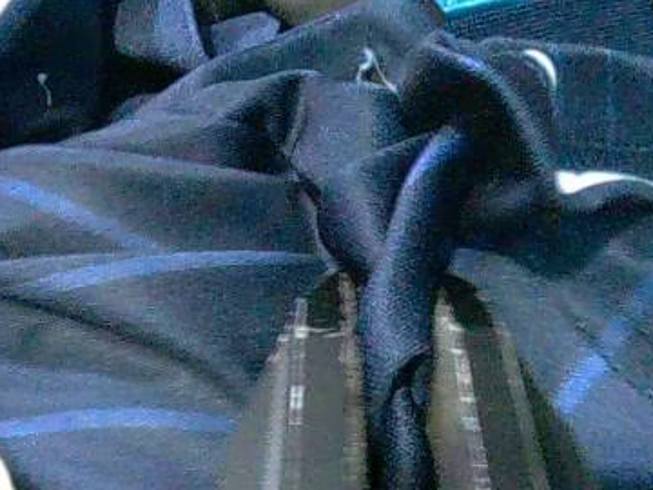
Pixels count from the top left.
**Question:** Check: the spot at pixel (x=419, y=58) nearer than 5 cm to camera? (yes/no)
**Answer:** no

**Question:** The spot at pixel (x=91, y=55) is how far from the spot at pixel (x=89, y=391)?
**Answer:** 11.5 cm

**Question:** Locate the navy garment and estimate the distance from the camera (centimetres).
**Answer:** (x=160, y=291), 11.0 cm

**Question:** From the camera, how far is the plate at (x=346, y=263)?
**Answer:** plate not found

